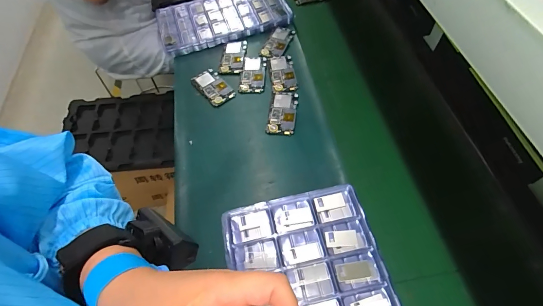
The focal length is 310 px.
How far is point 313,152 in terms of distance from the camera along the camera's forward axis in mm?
671

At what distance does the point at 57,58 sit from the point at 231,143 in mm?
1032

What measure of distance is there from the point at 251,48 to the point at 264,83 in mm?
120

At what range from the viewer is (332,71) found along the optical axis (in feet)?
2.535

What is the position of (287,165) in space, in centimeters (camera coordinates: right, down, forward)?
(3.4, 2.7, 65.9)

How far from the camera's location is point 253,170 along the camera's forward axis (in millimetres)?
655

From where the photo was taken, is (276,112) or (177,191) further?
(276,112)

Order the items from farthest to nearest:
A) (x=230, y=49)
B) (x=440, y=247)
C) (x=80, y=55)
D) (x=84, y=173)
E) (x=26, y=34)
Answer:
(x=80, y=55), (x=26, y=34), (x=230, y=49), (x=440, y=247), (x=84, y=173)

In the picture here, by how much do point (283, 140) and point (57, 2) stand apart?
0.759 m

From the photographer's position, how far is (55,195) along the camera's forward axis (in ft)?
0.780

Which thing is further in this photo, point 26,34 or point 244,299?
point 26,34

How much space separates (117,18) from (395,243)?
0.955 metres

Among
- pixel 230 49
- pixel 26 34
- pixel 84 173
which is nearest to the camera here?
pixel 84 173

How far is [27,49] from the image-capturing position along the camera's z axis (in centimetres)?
121.6

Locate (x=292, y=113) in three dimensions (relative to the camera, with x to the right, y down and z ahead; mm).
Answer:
(48, -88, 704)

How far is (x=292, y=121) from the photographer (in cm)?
69.6

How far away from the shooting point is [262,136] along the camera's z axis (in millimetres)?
694

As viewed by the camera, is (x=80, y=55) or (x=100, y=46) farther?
(x=80, y=55)

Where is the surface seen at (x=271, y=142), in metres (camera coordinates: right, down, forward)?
(-0.001, -0.023, 0.685)

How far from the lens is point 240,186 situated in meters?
0.638

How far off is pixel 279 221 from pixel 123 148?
0.801m

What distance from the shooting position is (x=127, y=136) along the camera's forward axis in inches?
42.16
